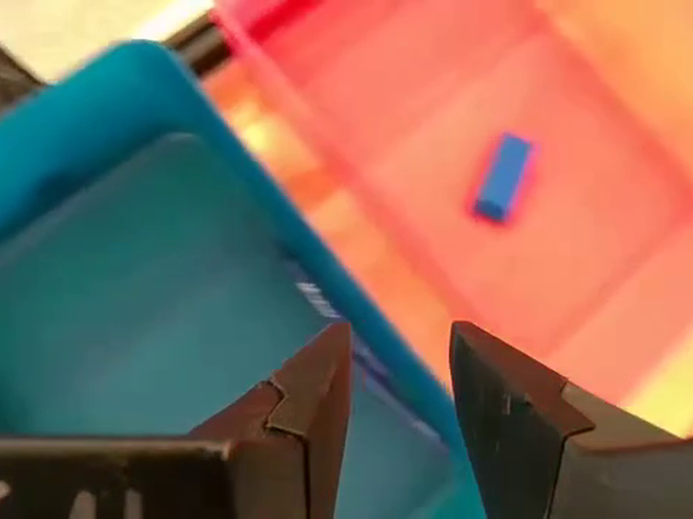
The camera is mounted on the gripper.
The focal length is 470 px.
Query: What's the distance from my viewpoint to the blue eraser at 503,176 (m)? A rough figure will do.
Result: Roughly 0.25 m.
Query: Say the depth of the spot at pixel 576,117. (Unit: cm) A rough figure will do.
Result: Roughly 27 cm.
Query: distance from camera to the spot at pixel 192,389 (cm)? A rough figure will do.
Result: Roughly 23 cm.
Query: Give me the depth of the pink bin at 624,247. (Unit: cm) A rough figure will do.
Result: Roughly 26 cm.
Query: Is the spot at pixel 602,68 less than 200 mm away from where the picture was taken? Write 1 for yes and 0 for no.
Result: 0
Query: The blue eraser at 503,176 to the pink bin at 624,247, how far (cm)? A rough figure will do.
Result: Roughly 8 cm.
